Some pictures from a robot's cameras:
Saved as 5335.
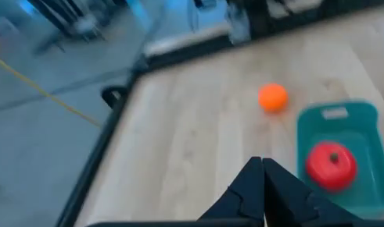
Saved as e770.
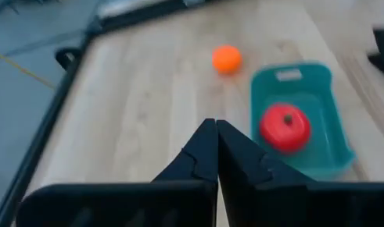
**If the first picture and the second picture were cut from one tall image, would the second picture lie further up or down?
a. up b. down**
b

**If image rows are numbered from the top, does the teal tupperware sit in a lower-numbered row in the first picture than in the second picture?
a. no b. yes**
a

